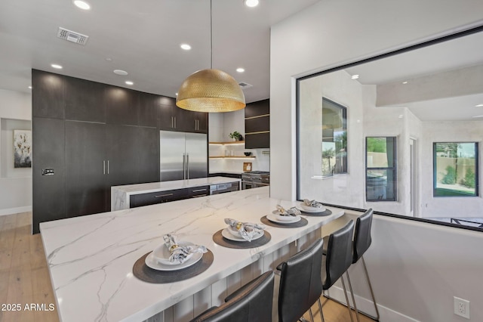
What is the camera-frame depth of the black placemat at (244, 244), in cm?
127.7
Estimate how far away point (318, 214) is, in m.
1.89
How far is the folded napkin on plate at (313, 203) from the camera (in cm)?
198.9
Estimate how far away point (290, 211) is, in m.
1.71
